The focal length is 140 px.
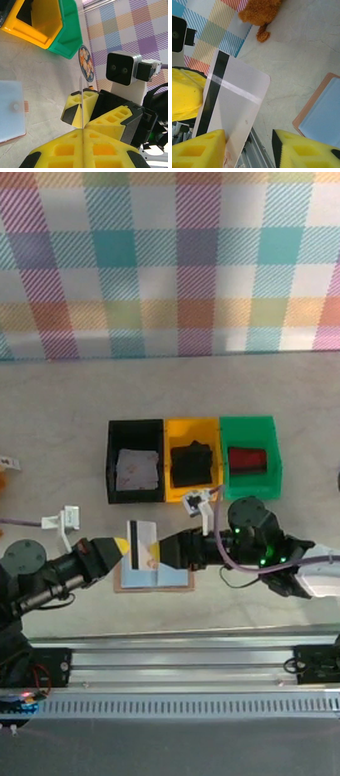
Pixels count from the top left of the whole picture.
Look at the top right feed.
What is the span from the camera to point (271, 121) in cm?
29.0

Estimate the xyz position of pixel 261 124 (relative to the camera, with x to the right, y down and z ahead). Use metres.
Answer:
(0.012, 0.091, 0.313)

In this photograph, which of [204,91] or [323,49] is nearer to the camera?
[204,91]

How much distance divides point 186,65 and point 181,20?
1.590 ft

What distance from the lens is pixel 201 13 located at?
20.63 inches

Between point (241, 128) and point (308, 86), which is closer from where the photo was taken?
point (241, 128)

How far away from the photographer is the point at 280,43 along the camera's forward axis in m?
0.358

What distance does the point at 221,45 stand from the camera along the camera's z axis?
1.995ft

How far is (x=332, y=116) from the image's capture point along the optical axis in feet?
0.612

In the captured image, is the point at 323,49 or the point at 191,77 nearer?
the point at 191,77

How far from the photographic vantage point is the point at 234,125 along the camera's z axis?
87 mm

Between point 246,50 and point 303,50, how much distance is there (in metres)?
0.278

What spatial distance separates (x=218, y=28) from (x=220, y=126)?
1.839ft

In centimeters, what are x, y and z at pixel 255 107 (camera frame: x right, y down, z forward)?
(0.0, 1.3, 7.7)

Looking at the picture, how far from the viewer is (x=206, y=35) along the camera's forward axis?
22.20 inches

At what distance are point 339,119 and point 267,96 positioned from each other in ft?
0.554

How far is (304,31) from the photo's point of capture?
0.992 ft
